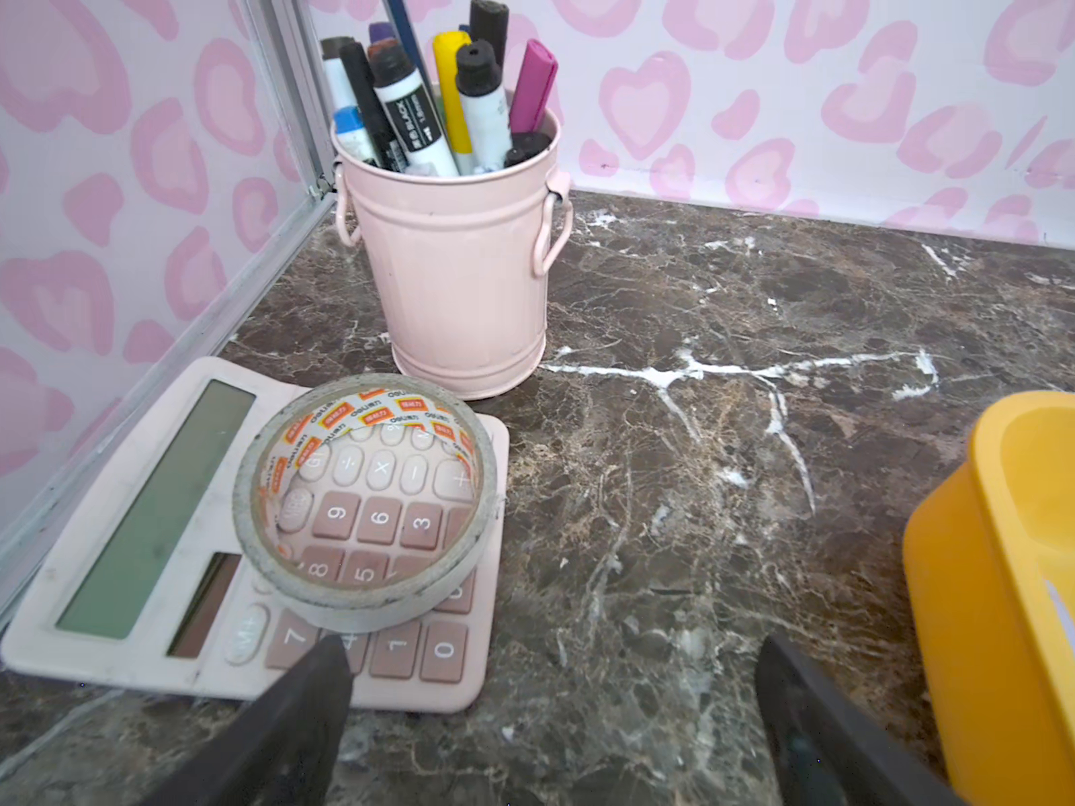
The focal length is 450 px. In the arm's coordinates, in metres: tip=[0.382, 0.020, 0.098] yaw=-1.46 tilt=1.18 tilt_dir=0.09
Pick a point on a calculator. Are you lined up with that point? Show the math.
Calculator: pixel (150, 532)
Going straight down, the gripper lands at: (537, 720)
Gap right in the image ≈ -0.141 m
Gap up in the image ≈ 0.048 m
Image right, in the arm's axes = (cos(yaw), sin(yaw)) = (cos(-1.46), sin(-1.46)) = (0.111, -0.994)
Image up, in the arm's axes = (-sin(yaw), cos(yaw)) = (0.994, 0.111)
Move = gap right × image right + gap up × image up = -0.141 × (0.111, -0.994) + 0.048 × (0.994, 0.111) = (0.032, 0.145) m
New position = tip + move = (0.382, 0.020) + (0.032, 0.145) = (0.414, 0.165) m
Length of the move = √(0.032² + 0.145²) = 0.148 m
Lined up (within 0.02 m)? 0.148 ≥ 0.02, so no
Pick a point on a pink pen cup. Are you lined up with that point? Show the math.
Pink pen cup: pixel (465, 280)
Going straight down, the gripper lands at: (537, 720)
Gap right in the image ≈ -0.036 m
Gap up in the image ≈ 0.139 m
Image right, in the arm's axes = (cos(yaw), sin(yaw)) = (cos(-1.46), sin(-1.46)) = (0.111, -0.994)
Image up, in the arm's axes = (-sin(yaw), cos(yaw)) = (0.994, 0.111)
Move = gap right × image right + gap up × image up = -0.036 × (0.111, -0.994) + 0.139 × (0.994, 0.111) = (0.134, 0.051) m
New position = tip + move = (0.382, 0.020) + (0.134, 0.051) = (0.516, 0.071) m
Length of the move = √(0.134² + 0.051²) = 0.143 m
Lined up (within 0.02 m)? 0.143 ≥ 0.02, so no
